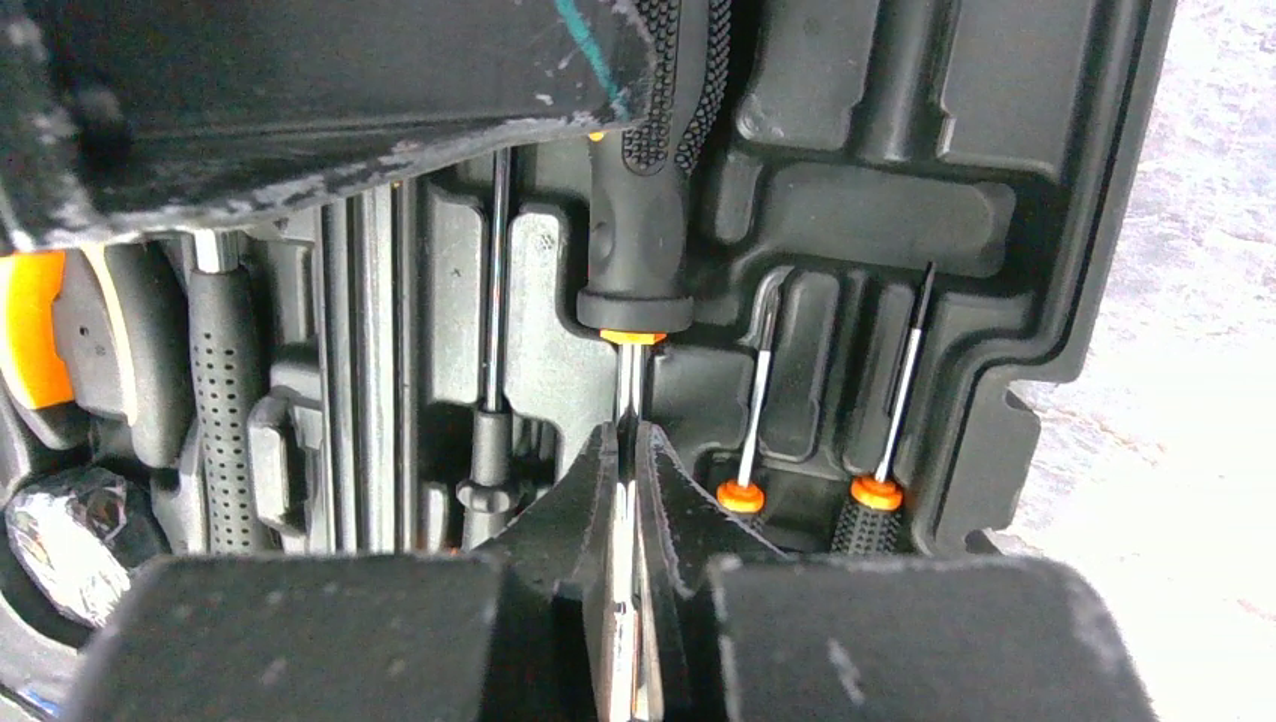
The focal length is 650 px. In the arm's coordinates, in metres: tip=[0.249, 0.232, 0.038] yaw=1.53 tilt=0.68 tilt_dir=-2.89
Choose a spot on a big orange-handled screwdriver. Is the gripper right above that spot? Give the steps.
Big orange-handled screwdriver: at (865, 534)
Going straight down, the gripper lands at: (635, 429)
Gap right in the image ≈ 0.054 m
Gap up in the image ≈ -0.021 m
Image right, in the arm's axes = (cos(yaw), sin(yaw)) = (cos(1.53), sin(1.53)) = (0.041, 0.999)
Image up, in the arm's axes = (-sin(yaw), cos(yaw)) = (-0.999, 0.041)
Move = gap right * image right + gap up * image up = 0.054 * (0.041, 0.999) + (-0.021) * (-0.999, 0.041) = (0.023, 0.053) m
New position = tip + move = (0.249, 0.232) + (0.023, 0.053) = (0.272, 0.285) m
Length of the move = sqrt(0.023^2 + 0.053^2) = 0.058 m
Lined up (within 0.02 m)? 0.058 >= 0.02, so no
